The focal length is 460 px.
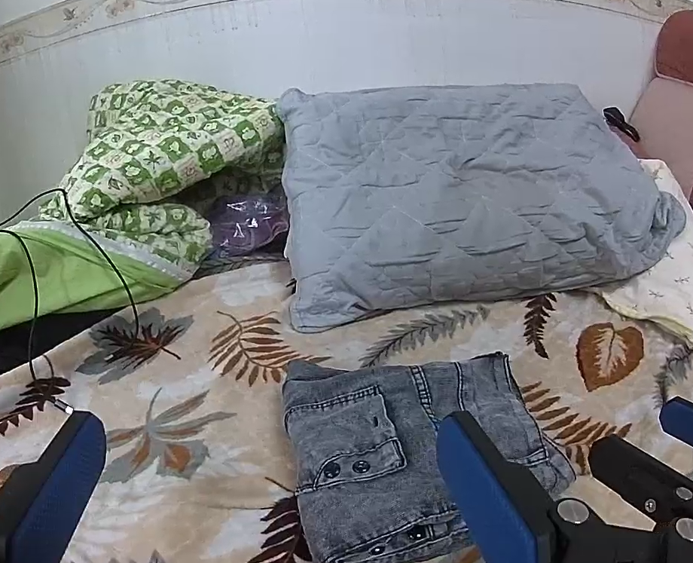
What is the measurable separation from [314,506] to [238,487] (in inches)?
3.71

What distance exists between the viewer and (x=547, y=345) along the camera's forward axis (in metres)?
0.577

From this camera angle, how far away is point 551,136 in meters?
0.684

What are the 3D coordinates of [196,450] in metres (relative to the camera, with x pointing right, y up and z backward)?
(-0.146, -0.170, -0.422)

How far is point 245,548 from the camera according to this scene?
32.9 cm

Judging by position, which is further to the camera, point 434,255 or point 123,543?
point 434,255

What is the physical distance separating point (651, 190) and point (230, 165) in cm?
70.0

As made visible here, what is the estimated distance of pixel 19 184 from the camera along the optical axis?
0.947 meters

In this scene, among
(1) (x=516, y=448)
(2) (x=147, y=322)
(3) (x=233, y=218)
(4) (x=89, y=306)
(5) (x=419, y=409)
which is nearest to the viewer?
(1) (x=516, y=448)

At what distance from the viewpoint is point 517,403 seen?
42.8 centimetres

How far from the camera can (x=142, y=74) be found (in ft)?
2.880

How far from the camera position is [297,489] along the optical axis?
0.363 metres

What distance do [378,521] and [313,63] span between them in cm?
89.1

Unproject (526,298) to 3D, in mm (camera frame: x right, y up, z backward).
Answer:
(275, -25, -663)

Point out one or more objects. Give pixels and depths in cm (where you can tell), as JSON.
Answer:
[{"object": "green patterned blanket", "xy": [150, 172], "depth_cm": 62.2}, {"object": "black cable", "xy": [34, 276]}, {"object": "grey quilted pillow", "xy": [466, 210], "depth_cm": 62.4}, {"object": "leaf-print bedspread", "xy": [195, 527], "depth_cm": 33.9}]

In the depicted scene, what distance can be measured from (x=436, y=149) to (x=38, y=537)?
691mm

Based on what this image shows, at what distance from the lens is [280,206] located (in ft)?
2.646

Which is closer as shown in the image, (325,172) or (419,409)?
(419,409)
